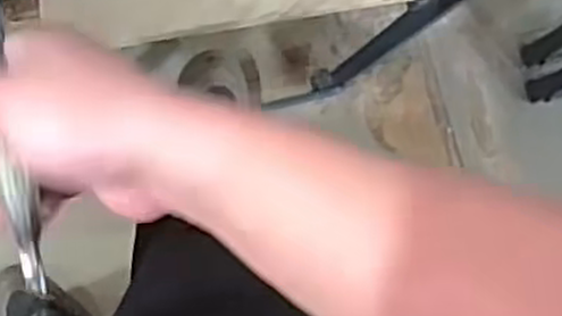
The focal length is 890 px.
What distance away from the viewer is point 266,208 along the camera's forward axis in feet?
1.197

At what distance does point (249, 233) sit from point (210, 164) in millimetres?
33

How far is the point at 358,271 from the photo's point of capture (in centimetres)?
35.9

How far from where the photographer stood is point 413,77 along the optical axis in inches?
58.65

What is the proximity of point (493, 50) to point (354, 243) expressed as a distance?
124.5 cm

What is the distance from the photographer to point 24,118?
1.223 feet

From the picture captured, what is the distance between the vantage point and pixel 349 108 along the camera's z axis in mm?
1440

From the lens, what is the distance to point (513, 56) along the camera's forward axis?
1542mm

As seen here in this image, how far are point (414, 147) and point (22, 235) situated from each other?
112.6cm

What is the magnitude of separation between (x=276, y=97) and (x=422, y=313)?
42.96 inches

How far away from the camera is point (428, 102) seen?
1.515 m

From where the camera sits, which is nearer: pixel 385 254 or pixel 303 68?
pixel 385 254

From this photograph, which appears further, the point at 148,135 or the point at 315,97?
the point at 315,97

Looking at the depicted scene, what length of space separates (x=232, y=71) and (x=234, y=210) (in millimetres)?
882

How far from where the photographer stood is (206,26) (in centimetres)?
119.3

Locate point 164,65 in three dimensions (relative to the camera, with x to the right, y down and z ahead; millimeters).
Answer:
(-188, -149, 1411)

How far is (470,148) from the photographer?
1528mm

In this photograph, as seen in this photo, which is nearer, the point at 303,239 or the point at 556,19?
the point at 303,239

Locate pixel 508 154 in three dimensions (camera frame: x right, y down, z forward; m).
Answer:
(0.376, -0.008, 1.535)

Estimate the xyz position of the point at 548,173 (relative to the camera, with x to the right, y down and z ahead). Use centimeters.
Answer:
(44.0, 2.3, 152.9)

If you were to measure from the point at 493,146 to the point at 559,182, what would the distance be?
0.118 metres
